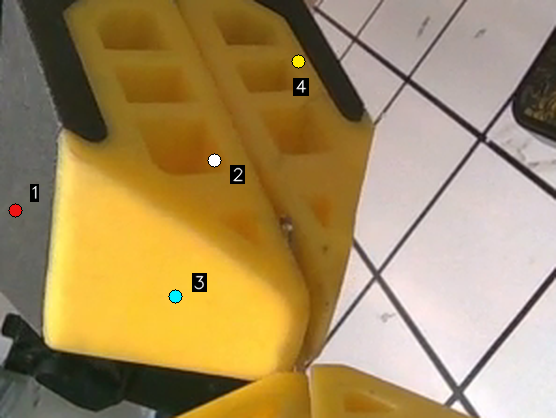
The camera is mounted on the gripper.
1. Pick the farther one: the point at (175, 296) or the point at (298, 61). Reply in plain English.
Out of the point at (175, 296) and the point at (298, 61), the one further from the camera is the point at (298, 61).
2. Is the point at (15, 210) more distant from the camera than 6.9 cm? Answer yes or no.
yes
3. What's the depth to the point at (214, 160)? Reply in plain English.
From the viewpoint of this photo, the point at (214, 160) is 10.3 cm away.
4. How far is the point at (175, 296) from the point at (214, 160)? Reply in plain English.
Measured point to point, the point at (175, 296) and the point at (214, 160) are 1.9 cm apart.
